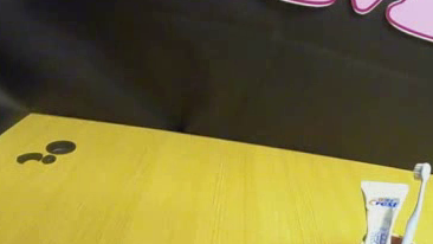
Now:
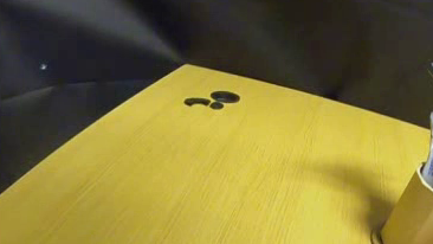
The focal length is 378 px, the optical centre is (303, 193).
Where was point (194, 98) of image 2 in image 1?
[28, 154]
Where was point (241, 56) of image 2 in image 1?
[81, 98]
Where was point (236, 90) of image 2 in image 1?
[73, 138]
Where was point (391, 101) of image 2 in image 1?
[239, 125]
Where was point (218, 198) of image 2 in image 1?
out of view
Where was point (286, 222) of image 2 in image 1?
out of view
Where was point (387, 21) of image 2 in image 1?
[215, 41]
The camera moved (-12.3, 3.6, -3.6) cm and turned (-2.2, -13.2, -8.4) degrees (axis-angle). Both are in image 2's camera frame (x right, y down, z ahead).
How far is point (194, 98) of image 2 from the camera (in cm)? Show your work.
Same point in image 1: (28, 154)
Lens distortion: too large to triangulate
Estimated depth ≈ 61.4 cm
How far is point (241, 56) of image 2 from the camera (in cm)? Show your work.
Same point in image 1: (81, 98)
Lens distortion: too large to triangulate
Estimated depth ≈ 72.5 cm
